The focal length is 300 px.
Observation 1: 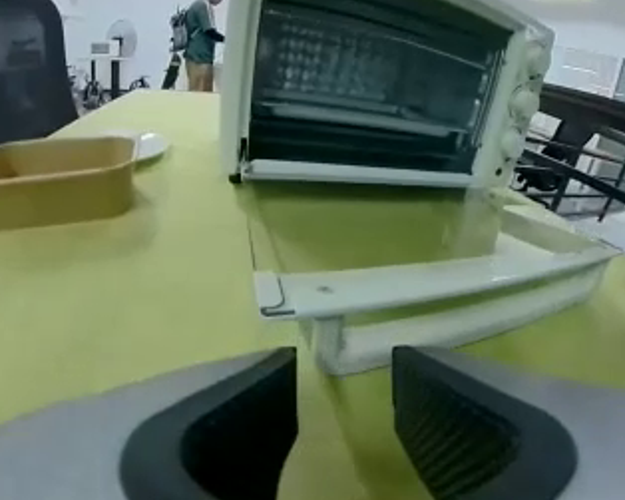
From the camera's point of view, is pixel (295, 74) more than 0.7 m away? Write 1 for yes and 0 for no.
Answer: 0
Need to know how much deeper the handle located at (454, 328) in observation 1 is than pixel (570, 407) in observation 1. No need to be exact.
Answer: Roughly 0.13 m farther from the camera.
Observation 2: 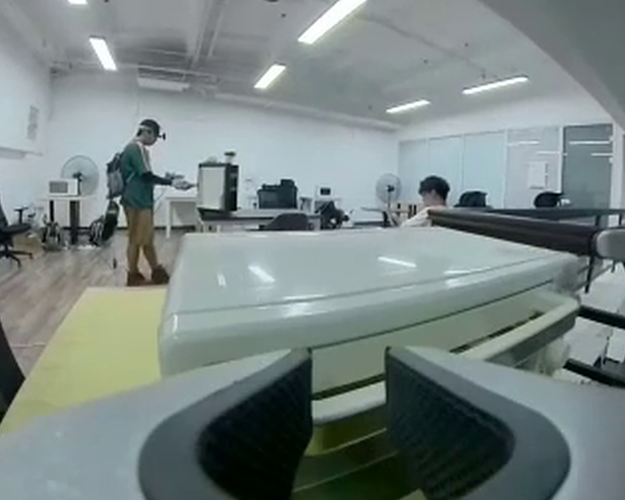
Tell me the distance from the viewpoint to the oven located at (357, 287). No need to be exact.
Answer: It's roughly 0.21 m from the lens.
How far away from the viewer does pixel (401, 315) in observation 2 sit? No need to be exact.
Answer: That's 0.19 m.
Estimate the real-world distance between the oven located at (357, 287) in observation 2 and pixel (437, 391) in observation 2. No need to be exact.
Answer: roughly 0.14 m
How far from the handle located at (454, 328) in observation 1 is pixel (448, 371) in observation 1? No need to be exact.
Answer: Best guess: 0.10 m.
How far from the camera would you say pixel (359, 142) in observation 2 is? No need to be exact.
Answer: Roughly 6.06 m.
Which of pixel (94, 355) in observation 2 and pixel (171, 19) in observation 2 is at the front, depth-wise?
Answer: It looks like pixel (94, 355) in observation 2 is nearer.
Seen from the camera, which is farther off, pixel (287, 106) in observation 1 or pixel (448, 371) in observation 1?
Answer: The more distant is pixel (287, 106) in observation 1.
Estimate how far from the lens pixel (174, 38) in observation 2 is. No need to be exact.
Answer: Roughly 4.21 m from the viewpoint.
